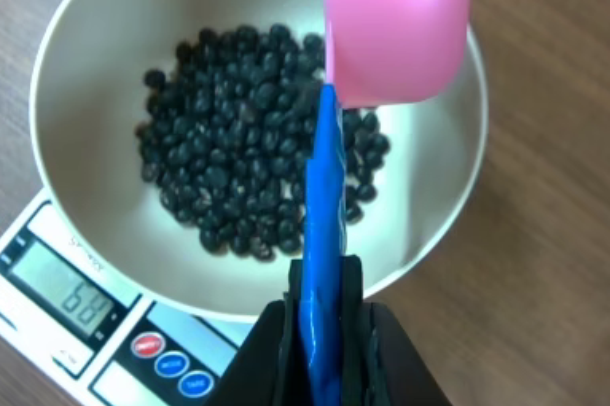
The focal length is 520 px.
Which way, right or left, should you tell someone standing in front of the camera and facing it to turn so the small white digital scale at (136, 355) is straight ahead?
right
If the camera were level and pointing due south, would the small white digital scale at (136, 355) be toward the west or east?
east
